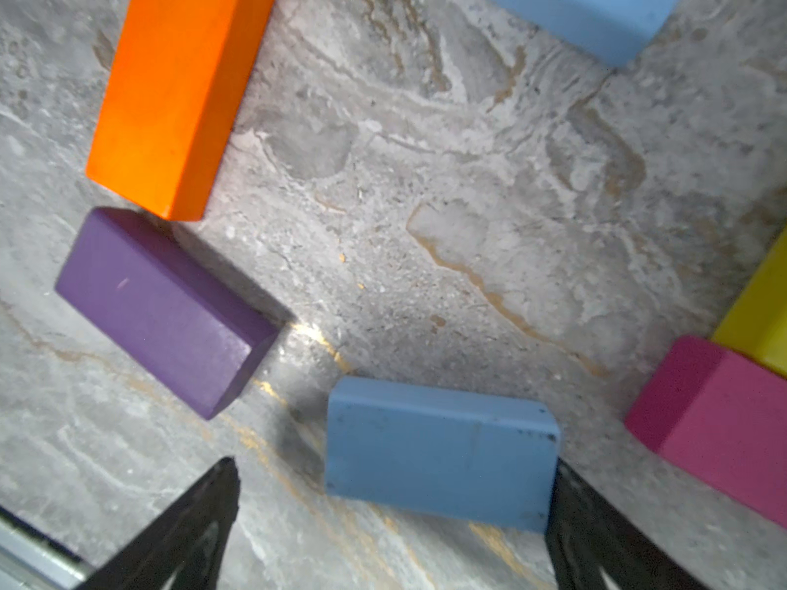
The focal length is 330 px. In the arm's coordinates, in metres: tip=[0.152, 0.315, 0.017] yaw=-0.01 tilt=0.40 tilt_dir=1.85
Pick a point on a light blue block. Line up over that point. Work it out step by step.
Light blue block: pixel (444, 455)
Where the gripper would land: (393, 477)
Gap right in the picture ~ 0.014 m
Gap up in the picture ~ 0.010 m
Picture right, in the arm's axes = (cos(yaw), sin(yaw)) = (cos(-0.01), sin(-0.01)) = (1.000, -0.010)
Picture up, in the arm's axes = (-sin(yaw), cos(yaw)) = (0.010, 1.000)
Move = gap right * picture right + gap up * picture up = 0.014 * (1.000, -0.010) + 0.010 * (0.010, 1.000) = (0.014, 0.010) m
Goal = tip + move = (0.152, 0.315) + (0.014, 0.010) = (0.166, 0.325) m
Length of the move = sqrt(0.014**2 + 0.010**2) = 0.017 m
Lined up to begin with (within 0.02 m)? 0.017 < 0.02, so yes
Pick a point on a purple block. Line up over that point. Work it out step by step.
Purple block: pixel (164, 311)
Where the gripper would land: (393, 477)
Gap right in the picture ~ -0.065 m
Gap up in the picture ~ 0.043 m
Picture right, in the arm's axes = (cos(yaw), sin(yaw)) = (cos(-0.01), sin(-0.01)) = (1.000, -0.010)
Picture up, in the arm's axes = (-sin(yaw), cos(yaw)) = (0.010, 1.000)
Move = gap right * picture right + gap up * picture up = -0.065 * (1.000, -0.010) + 0.043 * (0.010, 1.000) = (-0.065, 0.044) m
Goal = tip + move = (0.152, 0.315) + (-0.065, 0.044) = (0.087, 0.359) m
Length of the move = sqrt((-0.065)**2 + 0.044**2) = 0.078 m
Lined up to begin with (within 0.02 m)? 0.078 >= 0.02, so no
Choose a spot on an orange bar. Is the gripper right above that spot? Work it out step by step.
Orange bar: pixel (174, 102)
Where the gripper would land: (393, 477)
Gap right in the picture ~ -0.059 m
Gap up in the picture ~ 0.096 m
Picture right, in the arm's axes = (cos(yaw), sin(yaw)) = (cos(-0.01), sin(-0.01)) = (1.000, -0.010)
Picture up, in the arm's axes = (-sin(yaw), cos(yaw)) = (0.010, 1.000)
Move = gap right * picture right + gap up * picture up = -0.059 * (1.000, -0.010) + 0.096 * (0.010, 1.000) = (-0.058, 0.097) m
Goal = tip + move = (0.152, 0.315) + (-0.058, 0.097) = (0.094, 0.412) m
Length of the move = sqrt((-0.058)**2 + 0.097**2) = 0.113 m
Lined up (within 0.02 m)? 0.113 >= 0.02, so no
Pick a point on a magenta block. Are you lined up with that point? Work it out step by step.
Magenta block: pixel (762, 460)
Where the gripper would land: (393, 477)
Gap right in the picture ~ 0.086 m
Gap up in the picture ~ 0.016 m
Picture right, in the arm's axes = (cos(yaw), sin(yaw)) = (cos(-0.01), sin(-0.01)) = (1.000, -0.010)
Picture up, in the arm's axes = (-sin(yaw), cos(yaw)) = (0.010, 1.000)
Move = gap right * picture right + gap up * picture up = 0.086 * (1.000, -0.010) + 0.016 * (0.010, 1.000) = (0.086, 0.015) m
Goal = tip + move = (0.152, 0.315) + (0.086, 0.015) = (0.238, 0.330) m
Length of the move = sqrt(0.086**2 + 0.015**2) = 0.087 m
Lined up (within 0.02 m)? 0.087 >= 0.02, so no
